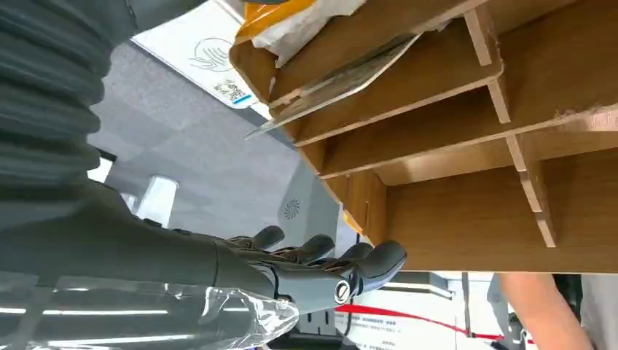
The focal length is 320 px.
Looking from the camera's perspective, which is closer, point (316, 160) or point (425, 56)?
point (425, 56)

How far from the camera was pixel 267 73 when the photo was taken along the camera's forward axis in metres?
0.167

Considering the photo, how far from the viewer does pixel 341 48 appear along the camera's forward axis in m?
0.139

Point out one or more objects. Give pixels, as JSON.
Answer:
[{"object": "white sheet", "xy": [198, 53]}]

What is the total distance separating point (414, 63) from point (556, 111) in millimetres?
57

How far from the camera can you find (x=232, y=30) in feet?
0.622

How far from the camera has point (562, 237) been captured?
16.0 centimetres

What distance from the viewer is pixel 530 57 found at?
0.130 meters

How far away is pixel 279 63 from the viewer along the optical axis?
0.547 feet

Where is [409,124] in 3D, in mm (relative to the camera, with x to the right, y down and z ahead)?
(50, -26, 158)

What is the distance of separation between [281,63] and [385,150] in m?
0.071

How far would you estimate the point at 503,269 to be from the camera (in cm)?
17.1

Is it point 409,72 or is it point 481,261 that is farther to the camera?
point 481,261

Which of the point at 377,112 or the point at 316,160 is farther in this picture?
the point at 316,160

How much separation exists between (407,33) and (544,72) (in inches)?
2.31

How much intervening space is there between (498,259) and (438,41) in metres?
0.122

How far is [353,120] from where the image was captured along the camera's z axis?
0.150m

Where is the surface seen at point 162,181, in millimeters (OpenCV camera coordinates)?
(-1281, 42, 2731)
